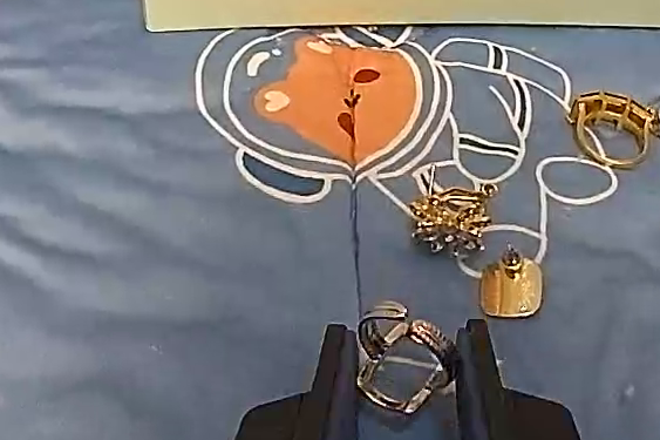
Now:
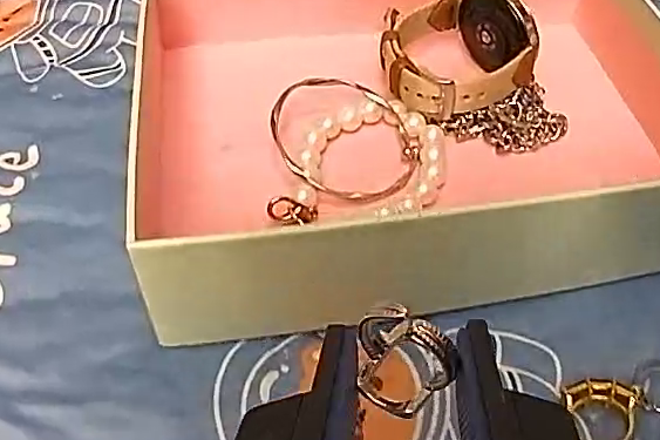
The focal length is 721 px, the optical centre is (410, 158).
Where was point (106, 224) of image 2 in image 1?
out of view
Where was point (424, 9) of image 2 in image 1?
out of view
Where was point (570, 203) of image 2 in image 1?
out of view
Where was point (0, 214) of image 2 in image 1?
out of view
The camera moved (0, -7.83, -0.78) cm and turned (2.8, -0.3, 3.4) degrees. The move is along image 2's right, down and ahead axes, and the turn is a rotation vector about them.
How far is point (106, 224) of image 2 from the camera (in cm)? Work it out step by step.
Same point in image 1: out of view, so can't triangulate
Depth ≈ 22.8 cm
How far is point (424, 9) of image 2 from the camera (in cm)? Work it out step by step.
Same point in image 1: out of view, so can't triangulate
Depth ≈ 30.0 cm
